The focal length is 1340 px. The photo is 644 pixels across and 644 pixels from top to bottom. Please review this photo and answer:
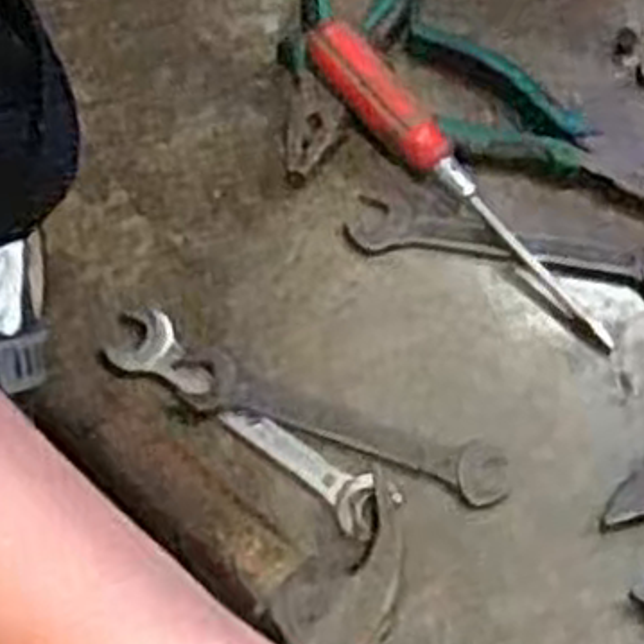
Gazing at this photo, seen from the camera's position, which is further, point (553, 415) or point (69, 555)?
point (553, 415)

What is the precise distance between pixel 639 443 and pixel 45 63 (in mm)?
306

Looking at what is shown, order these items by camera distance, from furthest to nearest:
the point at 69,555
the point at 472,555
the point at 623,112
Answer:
the point at 623,112 → the point at 472,555 → the point at 69,555

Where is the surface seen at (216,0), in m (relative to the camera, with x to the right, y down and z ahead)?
(-0.056, -0.168, 0.699)

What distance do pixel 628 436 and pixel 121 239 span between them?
24.7cm

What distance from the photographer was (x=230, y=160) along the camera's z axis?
2.139 feet

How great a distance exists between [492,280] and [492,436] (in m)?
0.076

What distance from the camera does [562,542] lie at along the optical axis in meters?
0.563

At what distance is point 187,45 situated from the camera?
68.8 cm

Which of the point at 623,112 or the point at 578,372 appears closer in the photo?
the point at 578,372

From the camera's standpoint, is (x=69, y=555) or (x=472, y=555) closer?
(x=69, y=555)

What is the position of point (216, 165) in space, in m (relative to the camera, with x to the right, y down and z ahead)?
(-0.051, -0.075, 0.651)

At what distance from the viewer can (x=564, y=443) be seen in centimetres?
58.1

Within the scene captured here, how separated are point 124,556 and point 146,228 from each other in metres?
0.297

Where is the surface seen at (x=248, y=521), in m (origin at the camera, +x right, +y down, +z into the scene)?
(-0.028, 0.076, 0.534)

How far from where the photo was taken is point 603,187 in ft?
2.068

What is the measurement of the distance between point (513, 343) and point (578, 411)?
43 millimetres

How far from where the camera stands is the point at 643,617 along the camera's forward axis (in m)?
0.548

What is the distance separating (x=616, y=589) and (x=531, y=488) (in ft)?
0.175

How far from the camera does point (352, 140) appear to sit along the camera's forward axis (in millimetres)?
647

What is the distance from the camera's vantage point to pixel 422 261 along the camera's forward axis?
24.43 inches

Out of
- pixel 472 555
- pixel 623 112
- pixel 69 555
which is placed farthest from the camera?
pixel 623 112

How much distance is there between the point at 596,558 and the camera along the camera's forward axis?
0.560 meters
